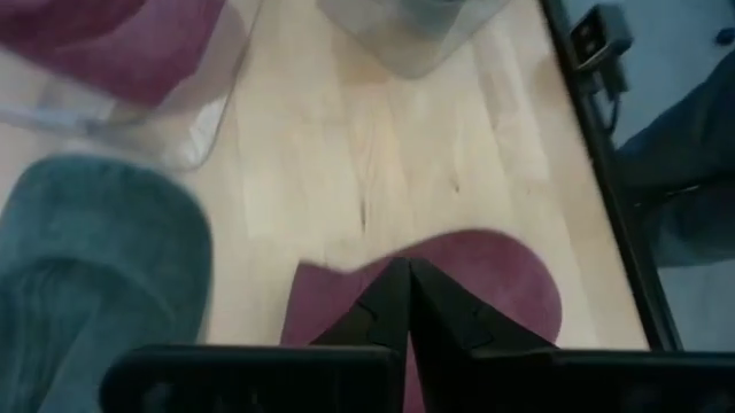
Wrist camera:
If the green hat at pixel (93, 264) started tipping sideways toward the maroon hat at pixel (343, 286), which side of the green hat at pixel (93, 264), right or left as the camera sees it, would need a brace?
A) right
B) left
Answer:
A)
If the arm picks up objects in order from the right of the image to the left, which does it grab first, the maroon hat at pixel (343, 286) or the green hat at pixel (93, 264)?
A) the maroon hat
B) the green hat
Answer:
A)
